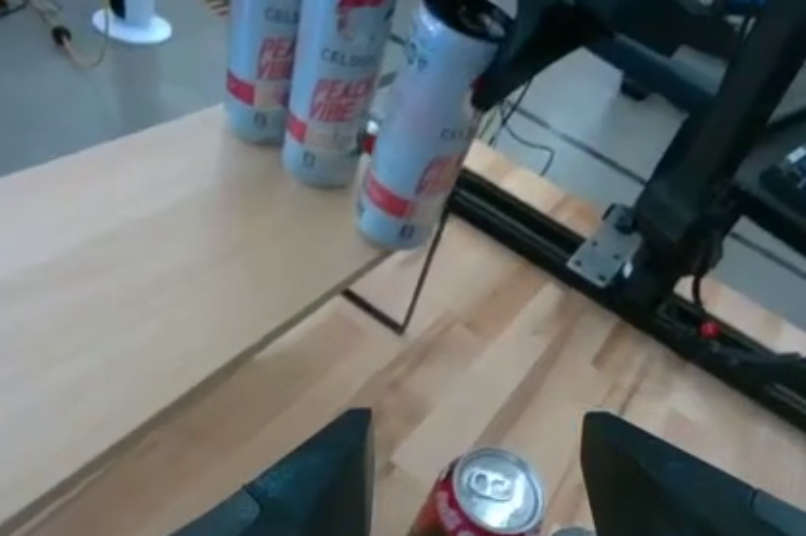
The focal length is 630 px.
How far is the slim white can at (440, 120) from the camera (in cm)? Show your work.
Actual size ~ 5.1 cm
Edges: (388, 102), (474, 132)
Size in pixels = sqrt((474 - 388)**2 + (132 - 102)**2) = 91 px
Depth = focal length * actual size / size in pixels = 630 * 5.1 / 91 = 35.3 cm
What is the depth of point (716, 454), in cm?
58.6
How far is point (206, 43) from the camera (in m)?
2.579
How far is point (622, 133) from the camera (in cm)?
299.1
